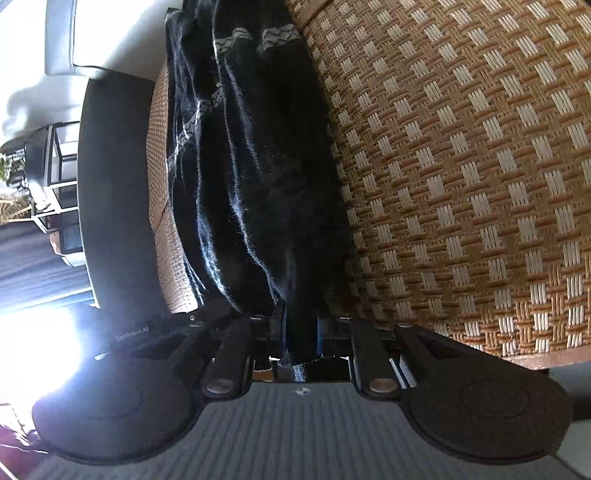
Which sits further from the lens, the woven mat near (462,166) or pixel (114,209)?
Pixel (114,209).

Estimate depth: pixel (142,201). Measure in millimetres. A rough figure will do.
681 mm.

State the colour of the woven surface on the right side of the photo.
The woven surface is brown.

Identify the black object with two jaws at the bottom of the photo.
It is a robot gripper.

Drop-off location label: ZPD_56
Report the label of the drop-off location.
The drop-off location label is ZPD_56.

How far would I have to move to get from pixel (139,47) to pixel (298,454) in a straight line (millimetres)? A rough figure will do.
835 mm.

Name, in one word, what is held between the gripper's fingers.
Cloth

